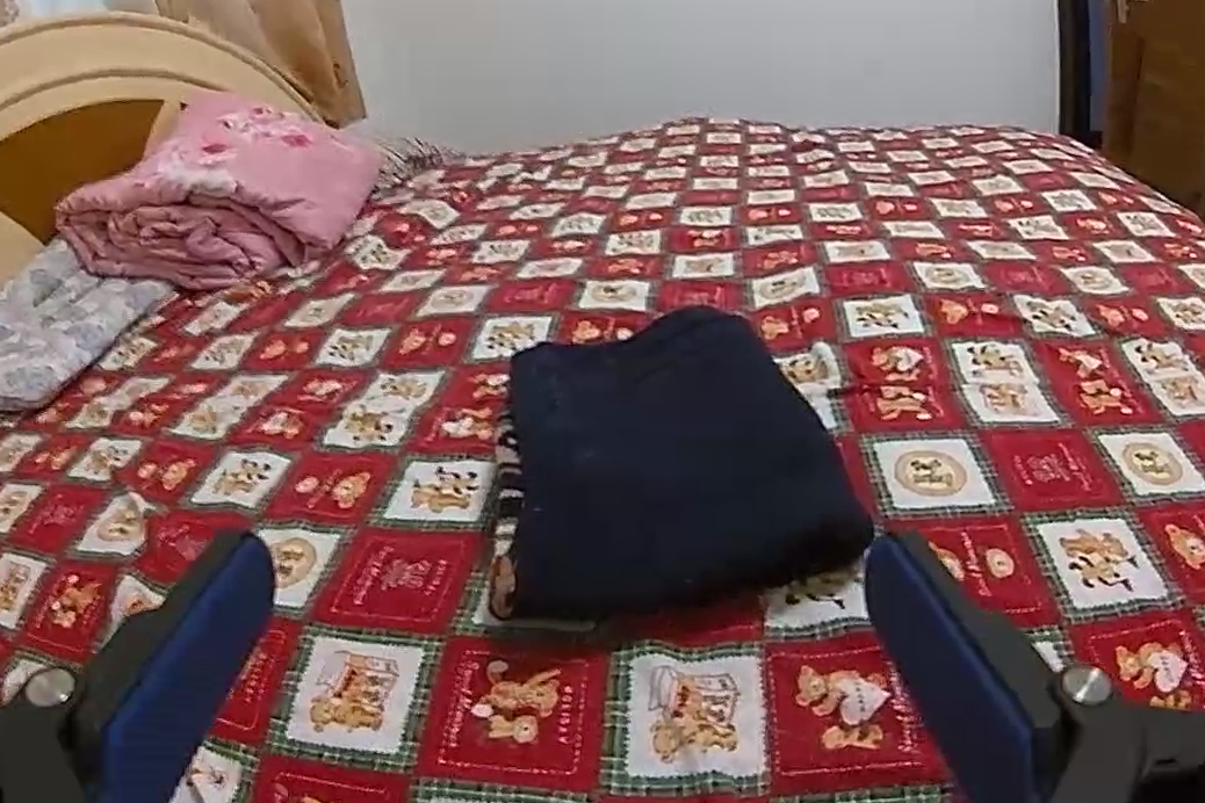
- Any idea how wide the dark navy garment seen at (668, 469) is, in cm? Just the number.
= 22.2
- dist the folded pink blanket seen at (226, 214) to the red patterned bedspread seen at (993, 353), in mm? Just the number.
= 1056
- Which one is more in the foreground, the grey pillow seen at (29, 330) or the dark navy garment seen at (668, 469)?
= dark navy garment
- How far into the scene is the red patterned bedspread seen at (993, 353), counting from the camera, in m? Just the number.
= 0.563
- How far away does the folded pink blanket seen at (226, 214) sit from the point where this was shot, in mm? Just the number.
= 1029
